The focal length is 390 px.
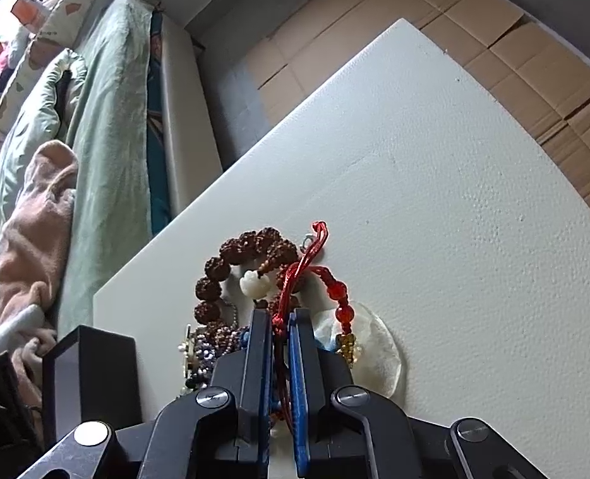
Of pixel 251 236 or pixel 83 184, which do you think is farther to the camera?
pixel 83 184

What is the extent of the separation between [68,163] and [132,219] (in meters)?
0.23

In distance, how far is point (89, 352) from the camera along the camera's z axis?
0.958 ft

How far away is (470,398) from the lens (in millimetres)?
155

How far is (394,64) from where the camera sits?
0.24 m

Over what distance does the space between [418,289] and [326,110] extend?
150 millimetres

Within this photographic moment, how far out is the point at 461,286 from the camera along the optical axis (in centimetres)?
17.6

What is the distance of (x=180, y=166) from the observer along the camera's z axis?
77.2 centimetres

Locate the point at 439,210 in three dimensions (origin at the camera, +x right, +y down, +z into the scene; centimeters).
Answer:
(7.6, -1.5, 19.5)

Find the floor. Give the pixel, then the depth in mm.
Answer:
(586,117), 512 mm

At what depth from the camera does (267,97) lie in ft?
3.61

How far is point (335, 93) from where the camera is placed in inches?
10.65

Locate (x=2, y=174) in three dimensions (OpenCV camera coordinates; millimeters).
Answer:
(-795, -170, 832)

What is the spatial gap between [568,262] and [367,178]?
0.13 metres

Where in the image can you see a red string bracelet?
[304, 265]

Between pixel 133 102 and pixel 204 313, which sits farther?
pixel 133 102

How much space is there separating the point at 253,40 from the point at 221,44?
0.22 meters

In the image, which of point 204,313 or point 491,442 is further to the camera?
point 204,313

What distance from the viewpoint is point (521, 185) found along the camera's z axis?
16.7cm
